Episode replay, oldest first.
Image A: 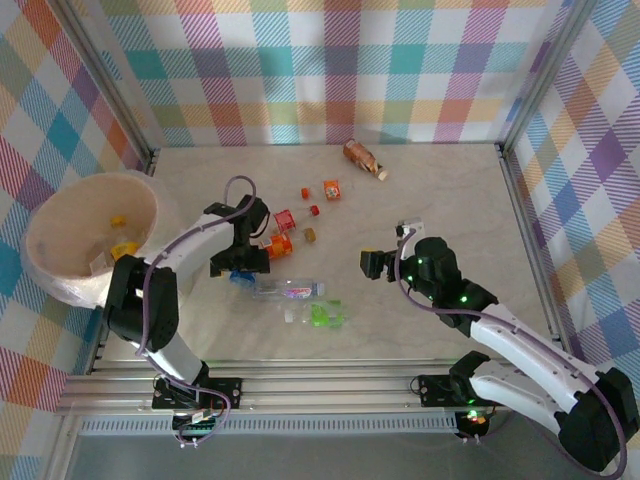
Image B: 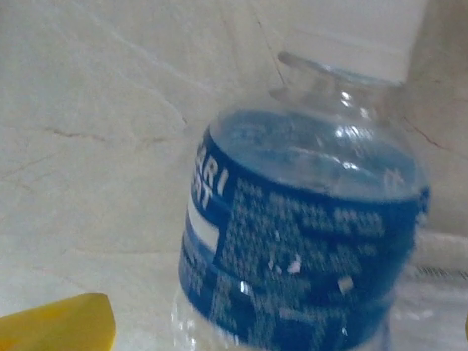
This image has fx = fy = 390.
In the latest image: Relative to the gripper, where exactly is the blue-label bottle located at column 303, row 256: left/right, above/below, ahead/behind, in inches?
Right: 0.1 in / up: 0.7 in / back: 0.1 in
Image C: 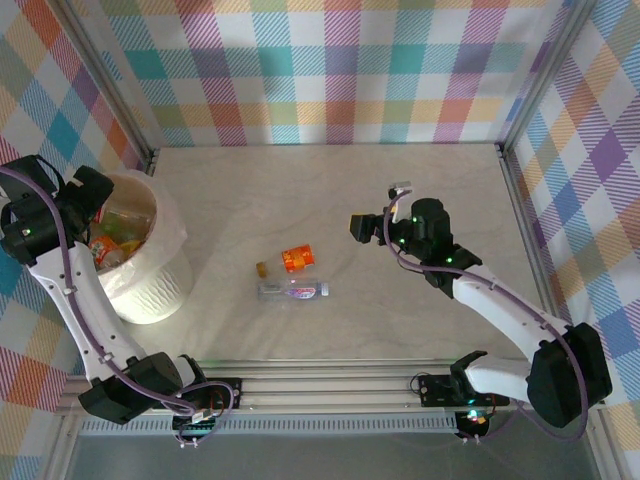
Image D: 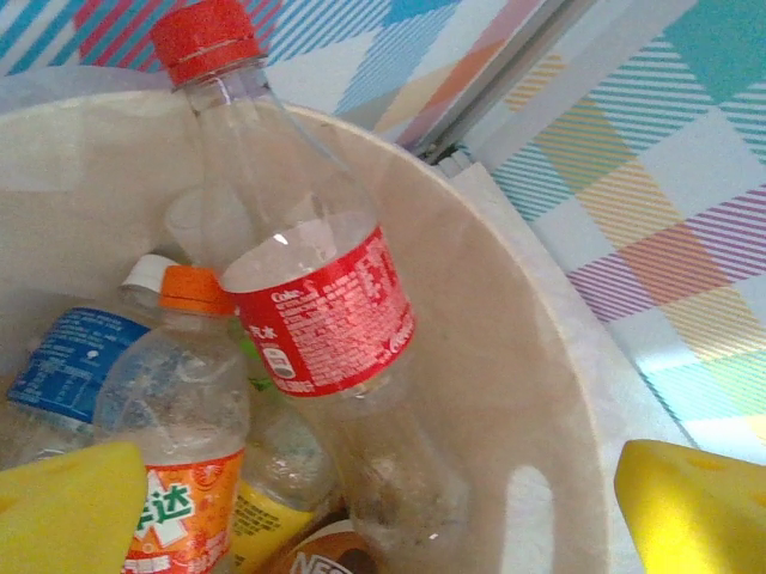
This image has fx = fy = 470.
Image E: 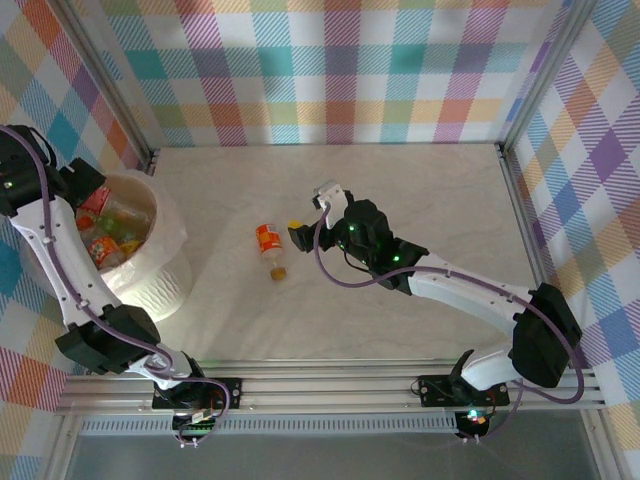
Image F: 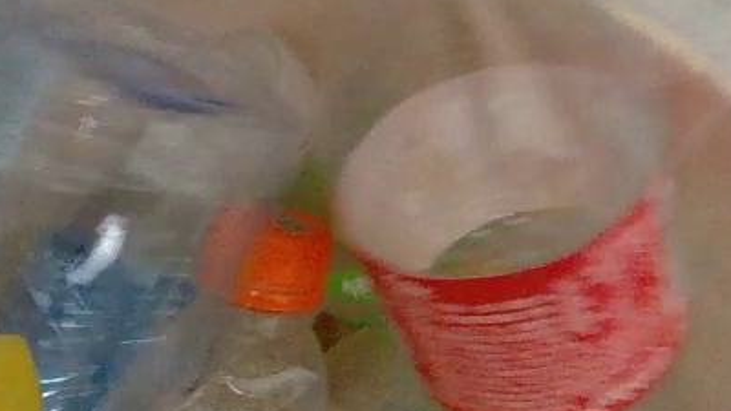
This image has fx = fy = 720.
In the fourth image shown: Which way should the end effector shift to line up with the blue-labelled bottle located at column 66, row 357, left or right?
Left
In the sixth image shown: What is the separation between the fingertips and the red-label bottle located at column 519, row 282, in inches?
1.4 in
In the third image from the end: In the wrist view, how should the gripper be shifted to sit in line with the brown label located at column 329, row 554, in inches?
Left: 0.9 in / down: 5.4 in
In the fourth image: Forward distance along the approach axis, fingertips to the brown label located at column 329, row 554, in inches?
2.9 in
